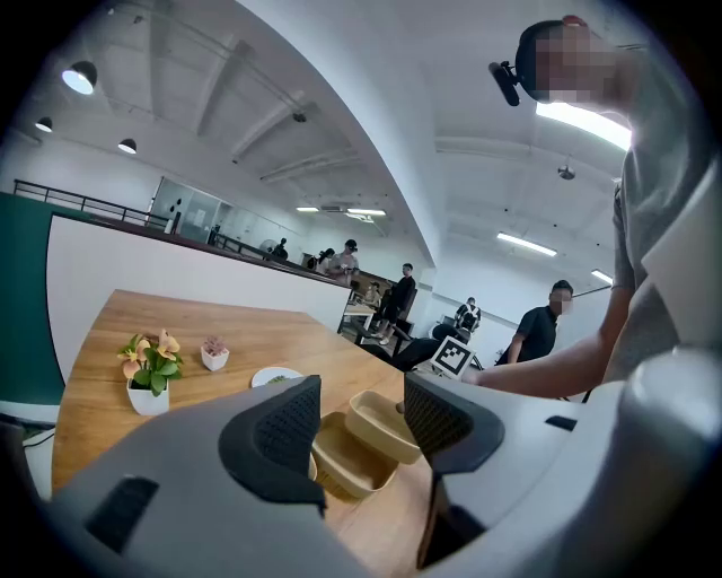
<question>Compute the depth of the spot at pixel (425, 178) in camera coordinates. Tell me briefly.</question>
<answer>Estimated at 2.12 m.</answer>
<question>what depth is the spot at pixel (212, 238) at
Tell me briefly.</question>
<answer>Close to 4.28 m.</answer>
<question>Is it the spot at pixel (482, 187) or the spot at pixel (377, 184) that's farther from the camera? Answer in a sentence.</question>
<answer>The farther one is the spot at pixel (377, 184).</answer>
<question>The spot at pixel (384, 238) or the spot at pixel (325, 280): which one is farther away from the camera? Answer in a sentence.</question>
<answer>The spot at pixel (384, 238), it's more distant.</answer>
<question>What depth would a depth sensor at the camera report for the spot at pixel (482, 218)? Tell me briefly.</question>
<answer>Roughly 3.15 m from the viewpoint.</answer>
<question>Using depth, how far is the spot at pixel (377, 184) from the spot at pixel (482, 218)? Tell me briefly.</question>
<answer>Approximately 2.54 m.</answer>
<question>I'd like to know the distance between the spot at pixel (384, 238) and the spot at pixel (482, 187). Tell me briefly.</question>
<answer>About 3.05 m.</answer>
<question>I need the actual distance from the spot at pixel (425, 178) to the spot at pixel (212, 238), not the on-screen one. Tell me briefly.</question>
<answer>About 6.00 m, straight-line.</answer>
